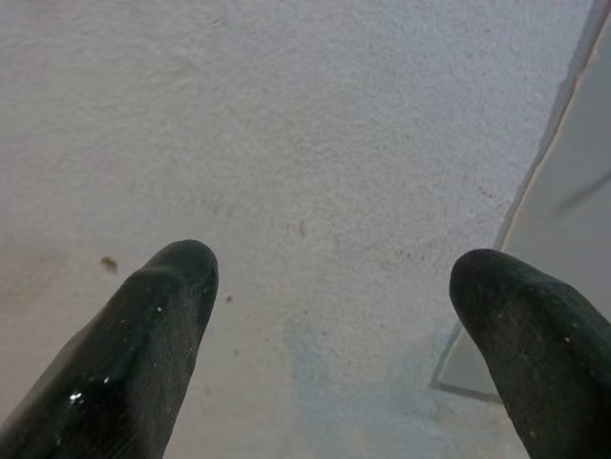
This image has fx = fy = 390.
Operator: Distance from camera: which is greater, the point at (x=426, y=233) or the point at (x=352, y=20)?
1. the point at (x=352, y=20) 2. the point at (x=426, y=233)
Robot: 2.
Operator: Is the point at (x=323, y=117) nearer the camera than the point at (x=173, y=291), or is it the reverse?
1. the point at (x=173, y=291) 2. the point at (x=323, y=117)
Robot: 1.
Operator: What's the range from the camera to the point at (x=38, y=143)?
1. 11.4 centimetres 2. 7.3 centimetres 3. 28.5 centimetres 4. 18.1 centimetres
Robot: 4.
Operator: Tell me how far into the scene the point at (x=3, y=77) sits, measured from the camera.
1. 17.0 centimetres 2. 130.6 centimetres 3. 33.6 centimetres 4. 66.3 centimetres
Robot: 1.
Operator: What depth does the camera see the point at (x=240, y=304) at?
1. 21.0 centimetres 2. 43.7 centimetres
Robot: 1.
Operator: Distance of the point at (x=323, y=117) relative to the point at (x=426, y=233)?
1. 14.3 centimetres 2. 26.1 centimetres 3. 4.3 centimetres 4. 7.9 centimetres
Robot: 4.
